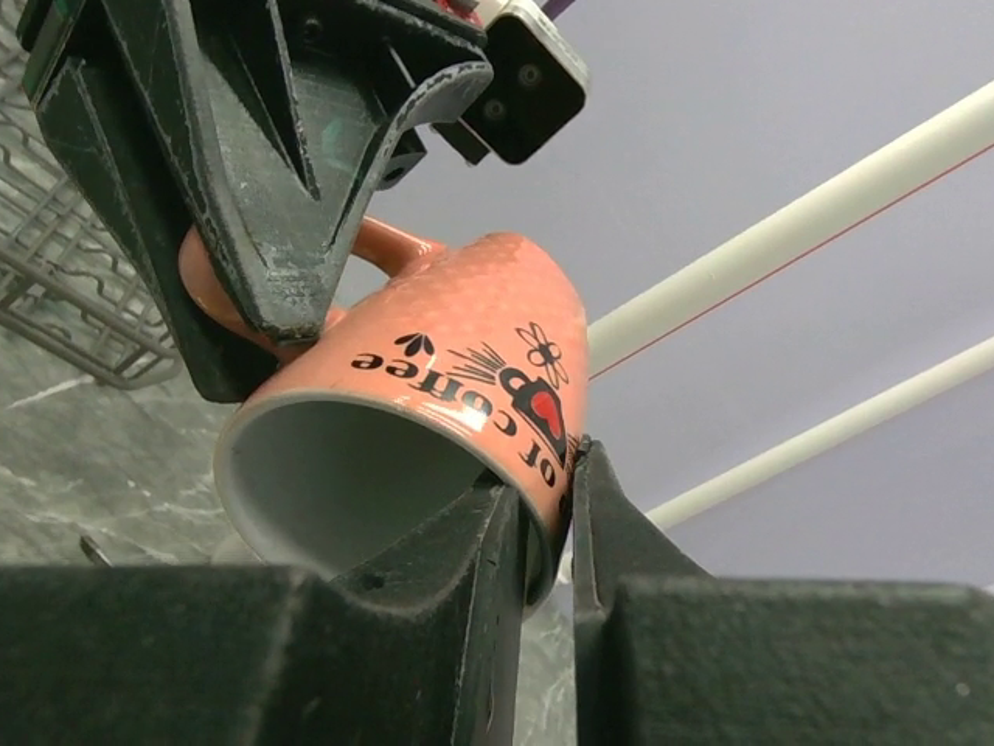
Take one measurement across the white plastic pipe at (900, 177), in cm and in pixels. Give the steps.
True size ≈ 2.4 cm
Opposite edges: (883, 148), (911, 195)
Size in pixels = √((911 − 883)² + (195 − 148)²) = 55 px
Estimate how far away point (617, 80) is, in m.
0.627
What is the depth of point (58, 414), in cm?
38.7
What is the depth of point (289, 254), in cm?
13.0
